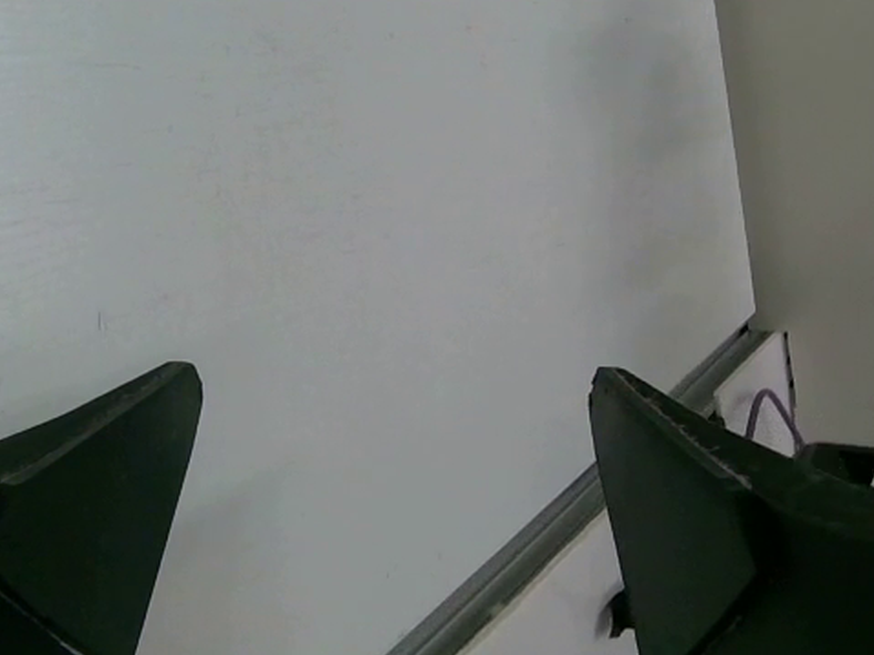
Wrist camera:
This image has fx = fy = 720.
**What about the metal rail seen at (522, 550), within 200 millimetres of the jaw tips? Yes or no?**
No

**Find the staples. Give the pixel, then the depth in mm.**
No staples visible

